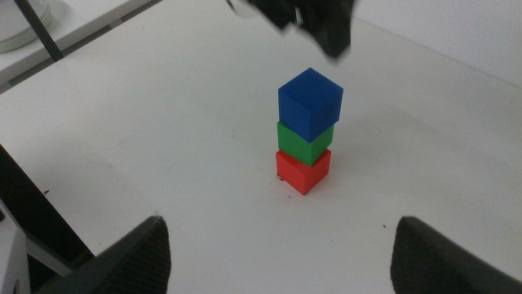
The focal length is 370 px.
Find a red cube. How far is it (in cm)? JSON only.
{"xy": [302, 175], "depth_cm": 44.9}
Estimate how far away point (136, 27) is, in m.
0.74
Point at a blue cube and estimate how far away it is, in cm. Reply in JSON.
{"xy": [311, 94], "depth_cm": 37.9}
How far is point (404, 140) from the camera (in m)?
0.53
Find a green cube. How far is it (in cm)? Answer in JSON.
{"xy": [305, 151], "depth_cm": 41.9}
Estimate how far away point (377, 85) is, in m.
0.60
